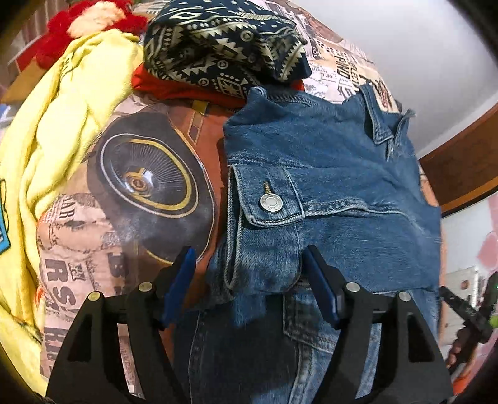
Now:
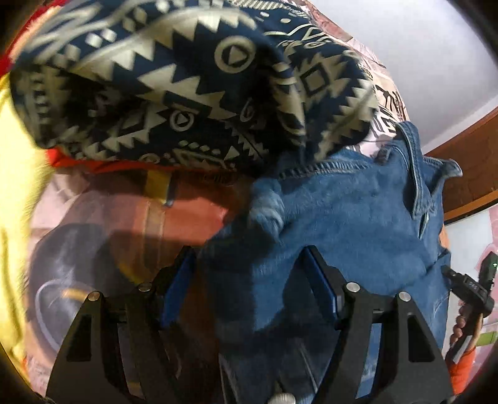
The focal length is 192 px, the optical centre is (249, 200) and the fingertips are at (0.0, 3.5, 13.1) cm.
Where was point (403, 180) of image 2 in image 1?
[363, 117]
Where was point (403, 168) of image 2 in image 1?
[360, 108]
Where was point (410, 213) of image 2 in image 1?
[371, 139]
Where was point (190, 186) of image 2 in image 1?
[219, 108]
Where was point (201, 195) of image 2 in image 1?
[225, 114]
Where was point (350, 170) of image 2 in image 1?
[314, 103]
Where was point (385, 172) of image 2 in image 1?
[344, 108]
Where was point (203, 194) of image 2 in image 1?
[226, 113]
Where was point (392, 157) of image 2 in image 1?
[350, 100]
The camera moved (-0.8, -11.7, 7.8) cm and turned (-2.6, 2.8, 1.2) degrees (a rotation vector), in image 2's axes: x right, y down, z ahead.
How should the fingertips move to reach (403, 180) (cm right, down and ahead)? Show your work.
In image 1: (363, 117)
Lens distortion: too large to triangulate
Depth ≈ 14.8 cm
Right of the camera ≈ 15.8 cm
Down from the camera ≈ -2.1 cm
From the fingertips = (right, down, depth) − fingertips = (15.8, -2.1, 14.8) − (0.0, 3.5, 13.1) = (15.8, -5.6, 1.7) cm
Between the fingers? no
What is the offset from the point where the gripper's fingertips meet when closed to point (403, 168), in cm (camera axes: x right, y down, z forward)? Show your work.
In image 1: (360, 108)
Lens distortion: too large to triangulate
Depth ≈ 14.6 cm
Right of the camera ≈ 15.6 cm
Down from the camera ≈ -3.3 cm
From the fingertips = (right, down, depth) − fingertips = (15.6, -3.3, 14.6) − (0.0, 3.5, 13.1) = (15.6, -6.8, 1.5) cm
Between the fingers? no
